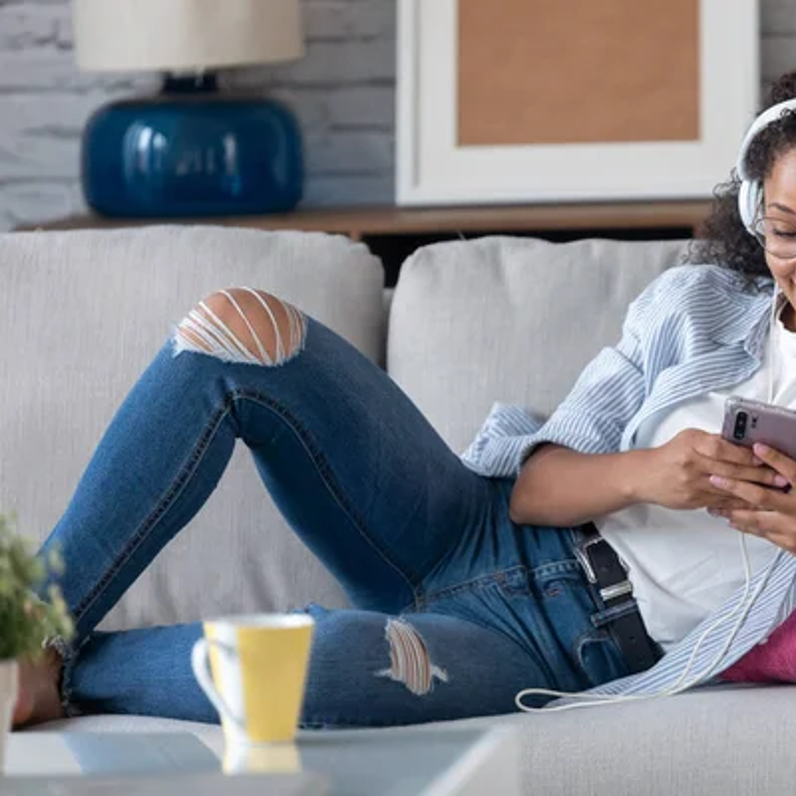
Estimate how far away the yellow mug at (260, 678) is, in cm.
264.7
